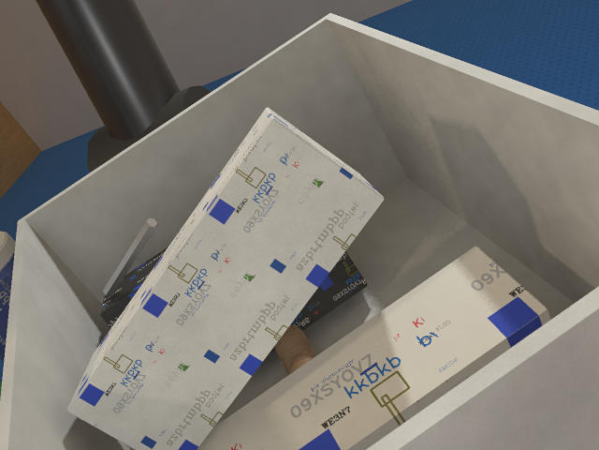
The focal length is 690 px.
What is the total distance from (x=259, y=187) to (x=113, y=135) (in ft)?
1.111

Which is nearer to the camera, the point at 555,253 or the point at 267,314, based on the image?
the point at 267,314

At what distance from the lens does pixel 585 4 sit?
2.614 metres

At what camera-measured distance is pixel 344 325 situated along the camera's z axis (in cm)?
52.5

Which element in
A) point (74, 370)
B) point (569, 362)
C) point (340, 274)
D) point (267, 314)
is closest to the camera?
point (569, 362)

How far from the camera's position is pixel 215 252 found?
13.94 inches

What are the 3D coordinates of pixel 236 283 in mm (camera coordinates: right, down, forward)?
(-33, 30, 359)

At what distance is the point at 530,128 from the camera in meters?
0.339

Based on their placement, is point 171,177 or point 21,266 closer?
point 21,266

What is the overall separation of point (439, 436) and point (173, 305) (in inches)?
7.24

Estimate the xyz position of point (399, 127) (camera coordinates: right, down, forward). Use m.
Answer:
(0.080, -0.078, 0.555)

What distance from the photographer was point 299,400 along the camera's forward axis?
38.1 centimetres

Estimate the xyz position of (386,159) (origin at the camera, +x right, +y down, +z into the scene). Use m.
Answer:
(0.078, -0.059, 0.623)

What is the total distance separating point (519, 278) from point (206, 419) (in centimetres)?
23.4

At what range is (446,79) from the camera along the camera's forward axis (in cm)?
39.9

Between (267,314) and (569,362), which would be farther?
(267,314)

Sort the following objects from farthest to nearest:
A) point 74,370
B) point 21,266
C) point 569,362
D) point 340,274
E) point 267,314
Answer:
point 340,274
point 21,266
point 74,370
point 267,314
point 569,362

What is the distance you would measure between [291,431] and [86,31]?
404 mm

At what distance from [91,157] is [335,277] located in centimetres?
27.9

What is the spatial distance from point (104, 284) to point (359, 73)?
0.906ft

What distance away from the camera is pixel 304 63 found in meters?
0.563

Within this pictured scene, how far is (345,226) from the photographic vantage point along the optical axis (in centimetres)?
35.7

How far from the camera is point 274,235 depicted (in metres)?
0.355
